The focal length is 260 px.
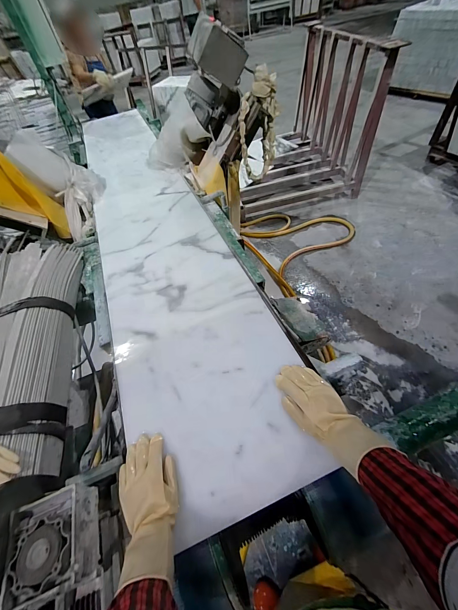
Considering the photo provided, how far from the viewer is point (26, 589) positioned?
418mm

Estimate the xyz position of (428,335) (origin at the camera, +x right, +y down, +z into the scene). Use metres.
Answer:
(1.117, 0.167, 1.473)

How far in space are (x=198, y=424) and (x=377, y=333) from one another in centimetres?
133.6

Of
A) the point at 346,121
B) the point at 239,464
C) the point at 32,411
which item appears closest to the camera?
the point at 239,464

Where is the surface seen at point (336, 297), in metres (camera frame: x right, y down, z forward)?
(0.690, -0.050, 1.690)

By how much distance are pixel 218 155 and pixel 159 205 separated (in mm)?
375

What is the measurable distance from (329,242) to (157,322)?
1619 millimetres

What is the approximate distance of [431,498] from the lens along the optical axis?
296 millimetres

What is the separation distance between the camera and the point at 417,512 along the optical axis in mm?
289

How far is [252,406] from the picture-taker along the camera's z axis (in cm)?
61.7

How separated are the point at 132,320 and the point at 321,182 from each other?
7.672ft

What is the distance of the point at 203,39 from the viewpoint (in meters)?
0.971

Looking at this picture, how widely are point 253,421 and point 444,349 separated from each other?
1346mm

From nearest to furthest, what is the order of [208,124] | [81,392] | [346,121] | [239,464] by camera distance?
[239,464]
[81,392]
[208,124]
[346,121]

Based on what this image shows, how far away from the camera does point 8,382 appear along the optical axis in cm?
78.2

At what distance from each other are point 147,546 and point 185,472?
0.149 meters

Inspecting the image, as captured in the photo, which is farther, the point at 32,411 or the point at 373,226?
the point at 373,226

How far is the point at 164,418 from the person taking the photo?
0.619 metres

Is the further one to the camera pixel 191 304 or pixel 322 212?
pixel 322 212

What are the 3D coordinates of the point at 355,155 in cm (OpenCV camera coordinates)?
(97.7, -115.9, 203.2)

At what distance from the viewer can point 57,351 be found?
886 mm

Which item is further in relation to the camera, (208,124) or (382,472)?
(208,124)

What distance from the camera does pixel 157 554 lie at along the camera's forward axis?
1.282ft
